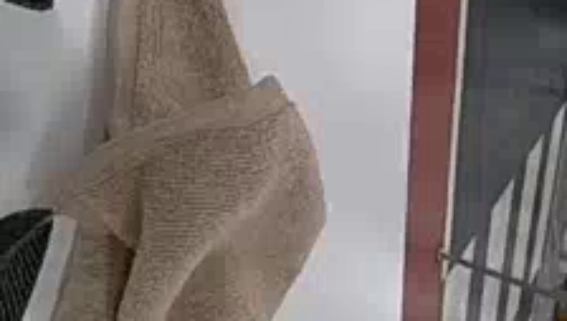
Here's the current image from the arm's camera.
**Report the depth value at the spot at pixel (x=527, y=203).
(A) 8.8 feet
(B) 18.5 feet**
B

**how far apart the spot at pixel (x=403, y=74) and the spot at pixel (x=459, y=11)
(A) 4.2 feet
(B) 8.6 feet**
B

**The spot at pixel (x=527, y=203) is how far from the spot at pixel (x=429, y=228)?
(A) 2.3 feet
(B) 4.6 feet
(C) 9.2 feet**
C

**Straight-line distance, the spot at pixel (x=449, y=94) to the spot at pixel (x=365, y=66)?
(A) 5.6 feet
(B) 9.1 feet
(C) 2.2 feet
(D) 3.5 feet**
B

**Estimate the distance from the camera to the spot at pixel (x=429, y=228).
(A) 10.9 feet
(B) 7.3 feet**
A

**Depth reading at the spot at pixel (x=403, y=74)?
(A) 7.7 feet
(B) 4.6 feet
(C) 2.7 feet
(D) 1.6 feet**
D

